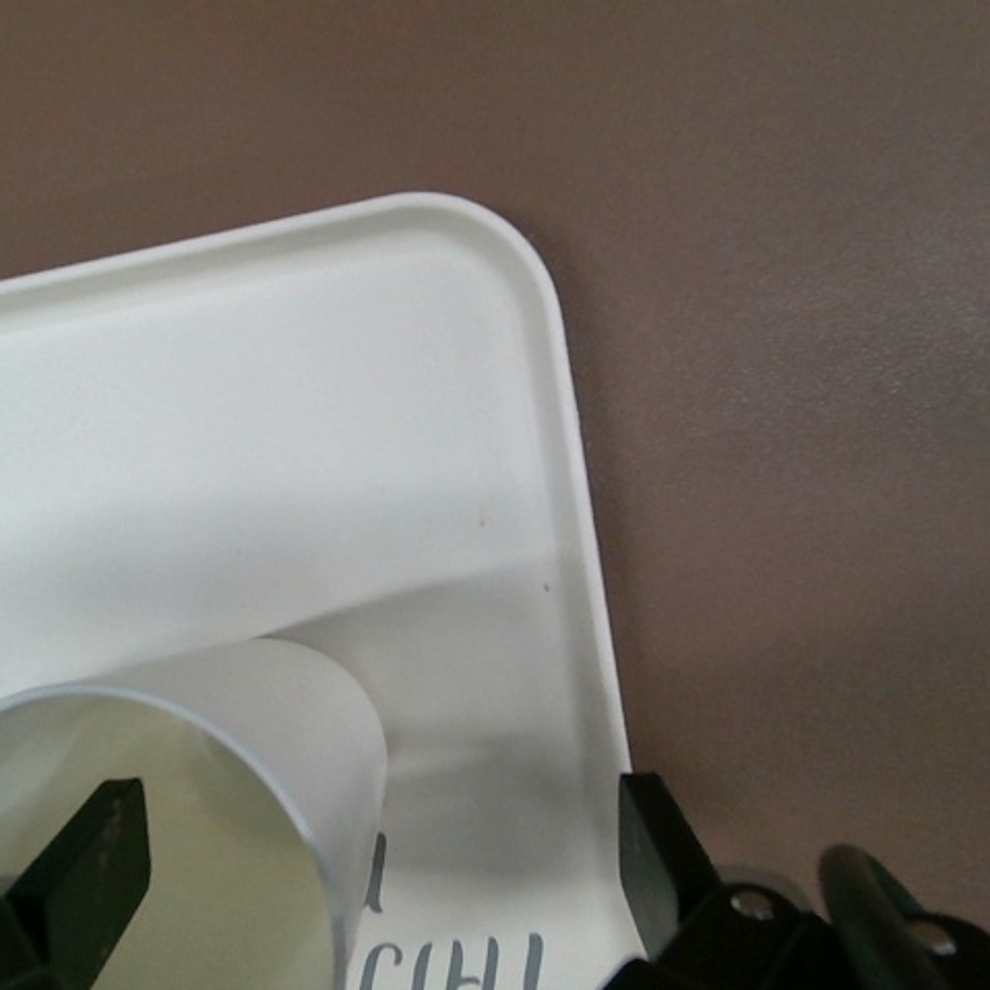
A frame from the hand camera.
Is the tray near (294, 430) to your left, gripper-wise? Answer yes or no. -> yes
How far ahead, along the approach direction, is the tray near (294, 430) from the gripper fingers in metres? Reply in plain English. -> Around 0.041 m to go.
up/down in my cam frame to face the tray near (294, 430)
Reply in plain English. -> Up, in its own frame.
